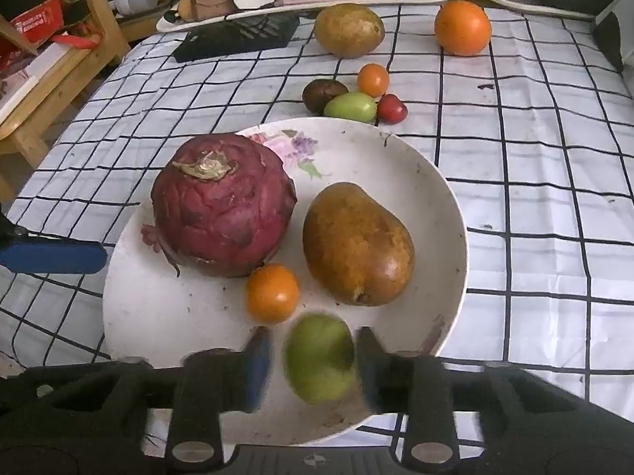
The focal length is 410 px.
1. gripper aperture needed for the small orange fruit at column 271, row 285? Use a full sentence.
The small orange fruit at column 271, row 285 has a width of 1.0 inches.
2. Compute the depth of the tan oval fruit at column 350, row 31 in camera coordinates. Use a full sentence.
The camera is separated from the tan oval fruit at column 350, row 31 by 12.6 inches.
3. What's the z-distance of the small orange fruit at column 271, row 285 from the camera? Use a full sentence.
Relative to the camera, the small orange fruit at column 271, row 285 sits at a depth of 7.7 inches.
